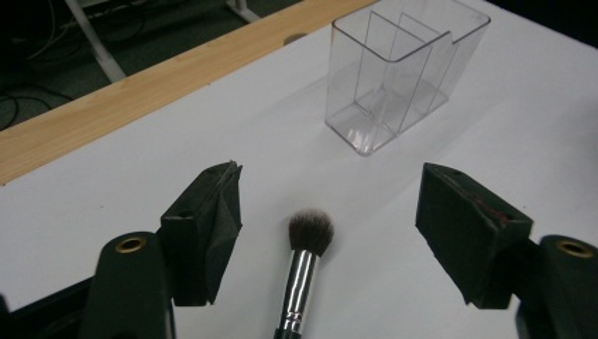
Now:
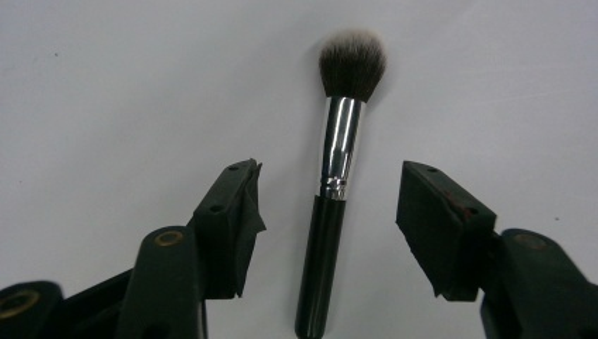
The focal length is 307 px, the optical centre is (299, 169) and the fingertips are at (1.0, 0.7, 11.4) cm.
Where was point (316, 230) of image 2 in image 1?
out of view
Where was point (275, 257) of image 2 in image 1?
out of view
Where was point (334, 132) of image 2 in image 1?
[295, 275]
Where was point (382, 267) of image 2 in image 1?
out of view
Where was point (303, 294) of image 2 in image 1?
out of view
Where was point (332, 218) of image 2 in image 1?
out of view
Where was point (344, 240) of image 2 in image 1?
out of view
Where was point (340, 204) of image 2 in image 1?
[296, 335]
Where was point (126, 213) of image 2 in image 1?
out of view
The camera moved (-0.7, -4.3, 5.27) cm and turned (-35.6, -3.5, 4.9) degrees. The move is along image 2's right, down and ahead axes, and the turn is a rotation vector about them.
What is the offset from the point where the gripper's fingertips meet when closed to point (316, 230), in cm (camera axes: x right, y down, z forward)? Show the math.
In image 1: out of view, so can't triangulate
Depth by eye ≈ 15.7 cm
Right of the camera = (x - centre x) × depth / focal length = (316 - 299) × 15.7 / 307 = 0.9 cm
Down from the camera = (y - centre y) × depth / focal length = (230 - 169) × 15.7 / 307 = 3.1 cm
From the fingertips = (right, down, depth) - fingertips = (0.9, 3.1, 15.7) - (1.0, 0.7, 11.4) = (-0.1, 2.4, 4.3) cm
Would closing now pinch that exact spot? no
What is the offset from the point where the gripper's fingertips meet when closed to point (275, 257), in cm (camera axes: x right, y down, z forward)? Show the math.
In image 1: out of view, so can't triangulate
Depth by eye ≈ 17.4 cm
Right of the camera = (x - centre x) × depth / focal length = (275 - 299) × 17.4 / 307 = -1.4 cm
Down from the camera = (y - centre y) × depth / focal length = (257 - 169) × 17.4 / 307 = 5.0 cm
From the fingertips = (right, down, depth) - fingertips = (-1.4, 5.0, 17.4) - (1.0, 0.7, 11.4) = (-2.4, 4.3, 6.0) cm
Would closing now pinch that exact spot? no
